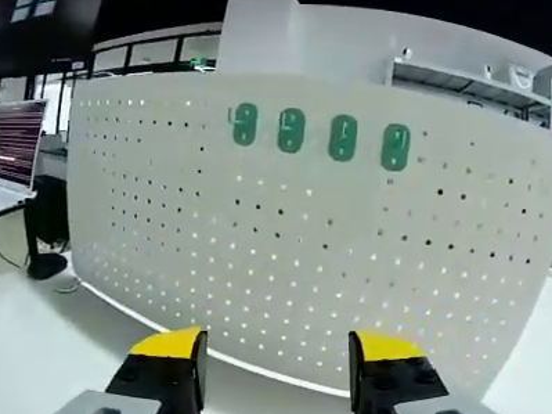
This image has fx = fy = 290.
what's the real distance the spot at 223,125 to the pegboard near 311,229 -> 0.145 metres
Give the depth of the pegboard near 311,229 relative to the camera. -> 0.296 metres
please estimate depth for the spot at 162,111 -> 0.328 metres
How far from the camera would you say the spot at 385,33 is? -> 2.342 metres
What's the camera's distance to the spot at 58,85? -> 4.103 metres
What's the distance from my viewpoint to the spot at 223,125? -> 0.305 metres
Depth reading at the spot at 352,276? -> 0.292 metres
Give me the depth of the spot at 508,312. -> 0.241 metres
